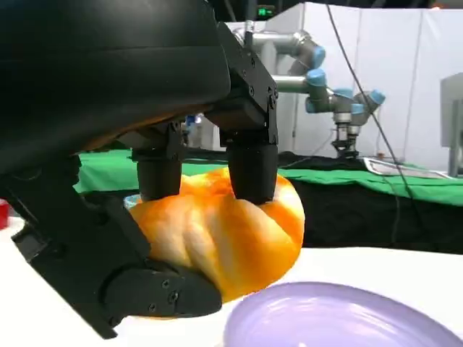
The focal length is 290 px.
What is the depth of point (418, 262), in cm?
46.9
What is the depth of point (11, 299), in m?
0.312
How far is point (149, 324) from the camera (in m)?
0.277
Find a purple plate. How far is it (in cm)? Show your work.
Location: (341, 321)
Edges: (230, 314), (424, 314)
Size in the image = 424 − 230 = 194 px
Real size ≈ 18.2 cm
Distance from the camera = focal length × real size ÷ size in the image = 290 × 18.2 ÷ 194 = 27.2 cm
